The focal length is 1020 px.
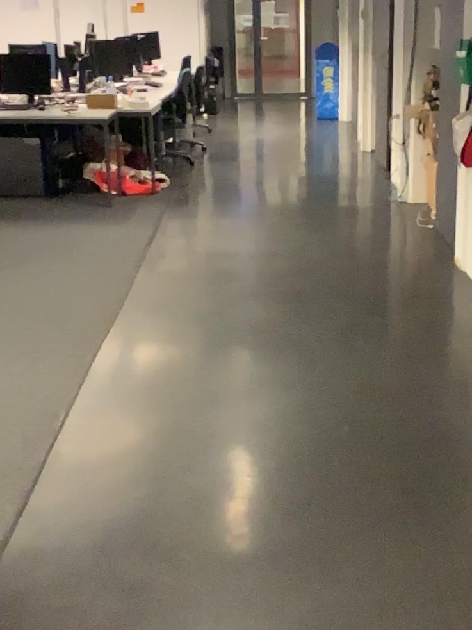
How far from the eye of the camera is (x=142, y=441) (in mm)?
3768

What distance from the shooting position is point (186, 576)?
288cm

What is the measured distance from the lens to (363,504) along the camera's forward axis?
10.6ft

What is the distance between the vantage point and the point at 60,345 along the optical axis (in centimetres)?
482

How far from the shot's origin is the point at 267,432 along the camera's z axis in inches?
150

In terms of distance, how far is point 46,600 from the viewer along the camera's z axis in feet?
9.12

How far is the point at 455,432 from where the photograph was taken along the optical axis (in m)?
3.76

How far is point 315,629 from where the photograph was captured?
8.55 feet

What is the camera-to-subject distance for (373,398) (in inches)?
162
